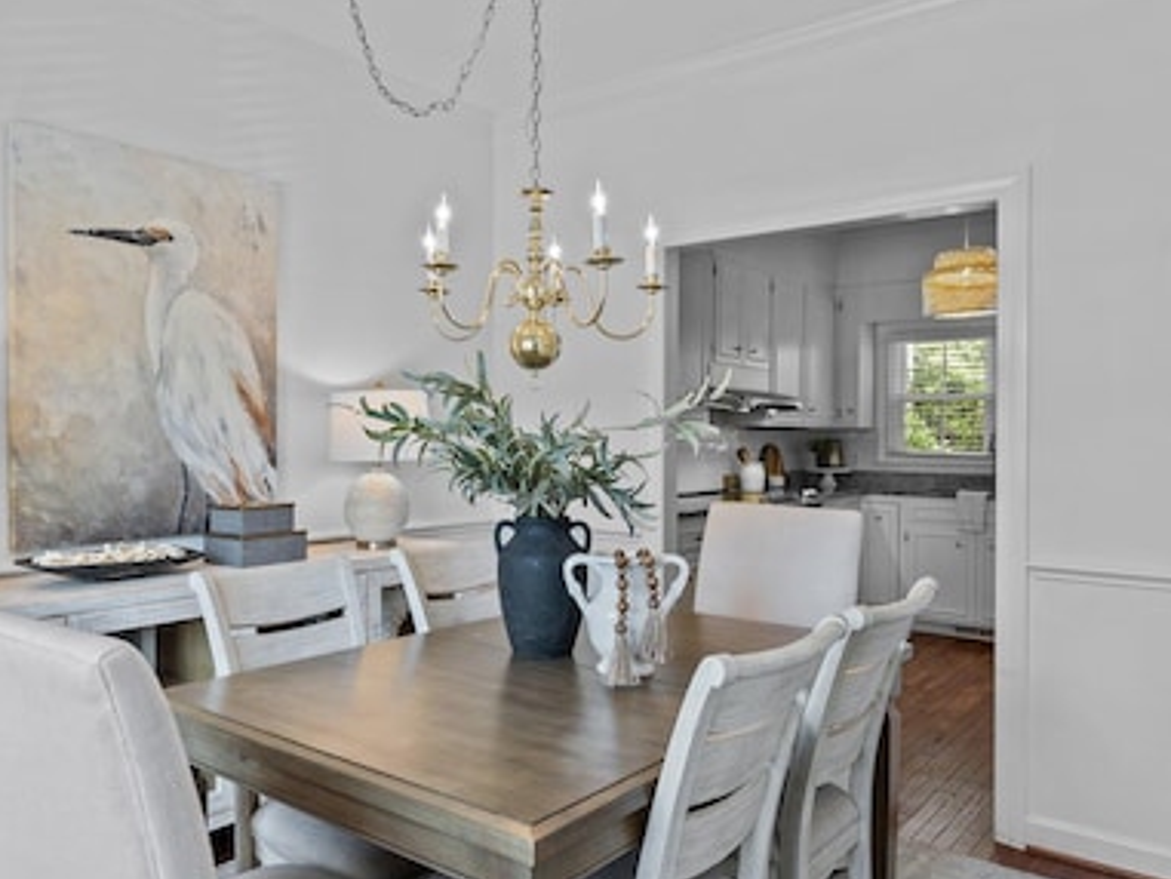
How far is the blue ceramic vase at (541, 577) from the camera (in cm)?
220.9
